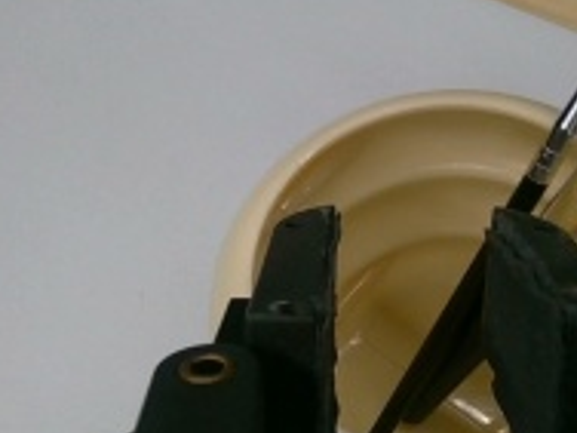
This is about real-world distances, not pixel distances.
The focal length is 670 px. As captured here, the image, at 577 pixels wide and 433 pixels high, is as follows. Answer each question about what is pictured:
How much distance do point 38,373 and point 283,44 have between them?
0.178 metres

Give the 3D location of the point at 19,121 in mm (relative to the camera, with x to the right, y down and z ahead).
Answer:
(-130, -46, 336)

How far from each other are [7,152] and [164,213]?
0.317 ft

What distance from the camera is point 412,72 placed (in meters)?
0.290

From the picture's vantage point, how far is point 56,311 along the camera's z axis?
0.271m

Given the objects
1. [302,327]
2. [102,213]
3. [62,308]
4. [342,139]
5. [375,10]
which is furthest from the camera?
[375,10]

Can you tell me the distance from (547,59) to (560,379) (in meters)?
0.238

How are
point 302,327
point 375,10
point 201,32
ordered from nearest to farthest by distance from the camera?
point 302,327, point 375,10, point 201,32

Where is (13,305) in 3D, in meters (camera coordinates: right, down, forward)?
(-0.109, 0.036, 0.277)

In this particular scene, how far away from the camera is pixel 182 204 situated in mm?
283

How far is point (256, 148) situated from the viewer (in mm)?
289

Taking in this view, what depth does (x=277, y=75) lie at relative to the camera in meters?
0.310

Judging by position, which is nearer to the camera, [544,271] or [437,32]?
[544,271]

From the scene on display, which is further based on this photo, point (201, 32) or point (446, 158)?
point (201, 32)

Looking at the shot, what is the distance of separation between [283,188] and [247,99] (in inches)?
6.52

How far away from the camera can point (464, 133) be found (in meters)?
0.157

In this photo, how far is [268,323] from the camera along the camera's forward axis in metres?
0.074

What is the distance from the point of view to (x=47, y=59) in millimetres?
357

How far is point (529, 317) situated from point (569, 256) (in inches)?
0.42

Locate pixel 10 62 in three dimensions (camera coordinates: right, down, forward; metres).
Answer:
(-0.145, -0.081, 0.363)

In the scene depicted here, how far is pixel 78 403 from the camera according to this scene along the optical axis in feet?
0.808

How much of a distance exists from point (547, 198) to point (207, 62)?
21.9 cm

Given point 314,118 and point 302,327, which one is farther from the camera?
point 314,118
